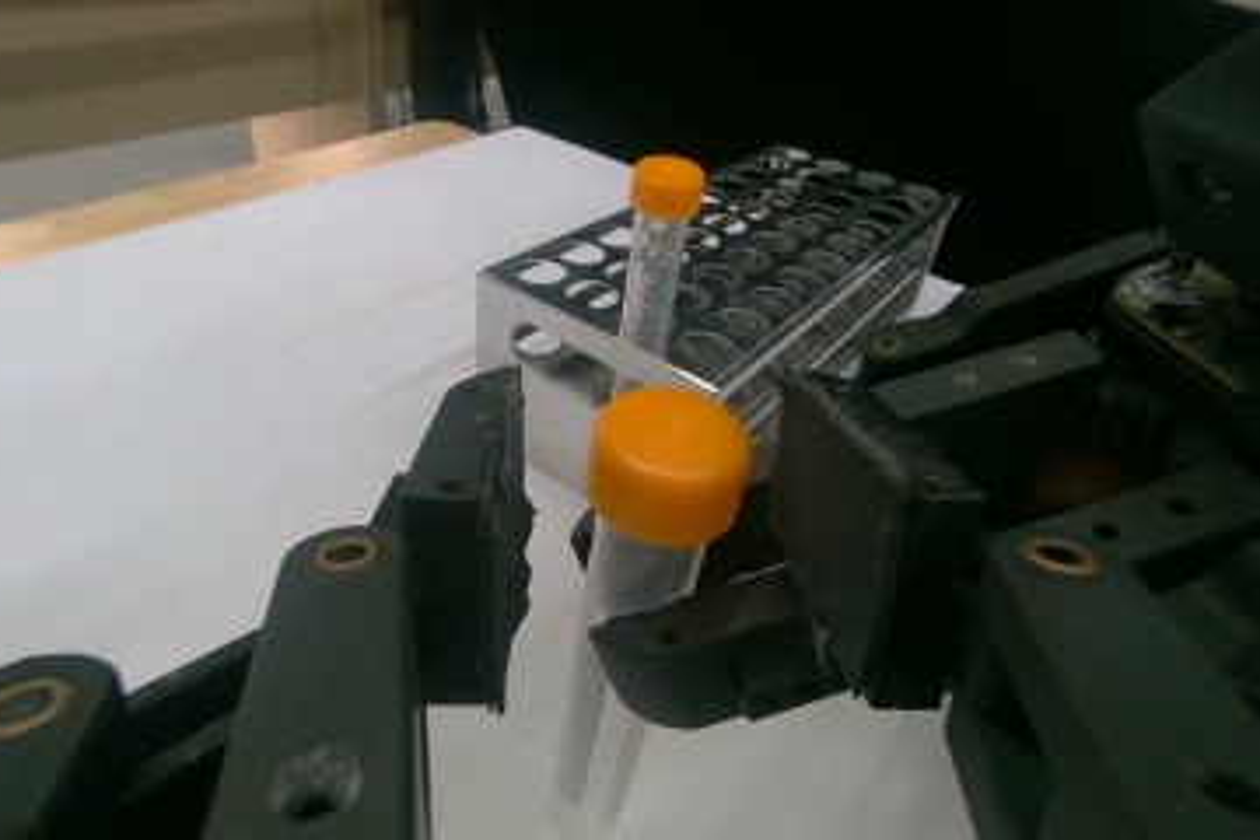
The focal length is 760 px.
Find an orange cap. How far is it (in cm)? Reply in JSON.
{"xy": [670, 446], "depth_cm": 9.7}
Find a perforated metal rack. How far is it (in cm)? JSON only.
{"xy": [813, 236], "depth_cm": 32.3}
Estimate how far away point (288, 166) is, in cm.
57.2
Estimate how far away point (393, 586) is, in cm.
6.8
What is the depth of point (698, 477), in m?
0.093
